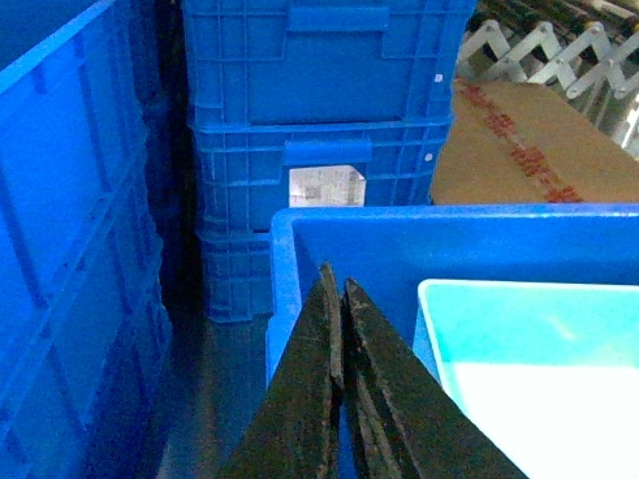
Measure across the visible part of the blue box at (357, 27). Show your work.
Real size ≈ 29.9 cm
Endpoints: (185, 27), (465, 27)
Size in the image = 465 - 185 = 280 px
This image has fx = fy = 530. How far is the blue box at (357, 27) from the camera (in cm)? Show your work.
Depth = focal length * real size / size in the image = 530 * 29.9 / 280 = 56.6 cm
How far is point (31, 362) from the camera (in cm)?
33.8
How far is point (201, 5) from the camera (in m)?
0.52
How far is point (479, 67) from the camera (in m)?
1.09
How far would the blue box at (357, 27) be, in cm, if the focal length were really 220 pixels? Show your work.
Depth = focal length * real size / size in the image = 220 * 29.9 / 280 = 23.5 cm
